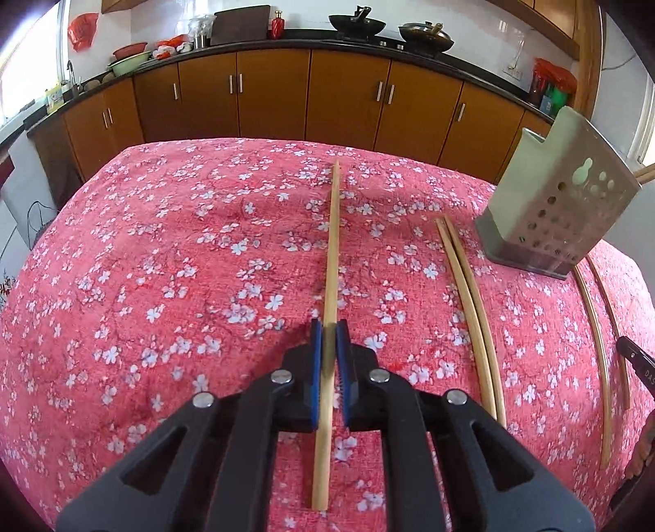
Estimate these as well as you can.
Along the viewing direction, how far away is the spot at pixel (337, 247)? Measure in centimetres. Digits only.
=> 15.7
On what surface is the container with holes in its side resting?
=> It is resting on a table covered with a red floral cloth.
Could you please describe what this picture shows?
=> The picture shows a kitchen in which a black two-fingered gripper is positioned at a long wooden stick on a table with a floral cloth, with further sticks and a perforated holder to the right and wooden cabinets in the background.
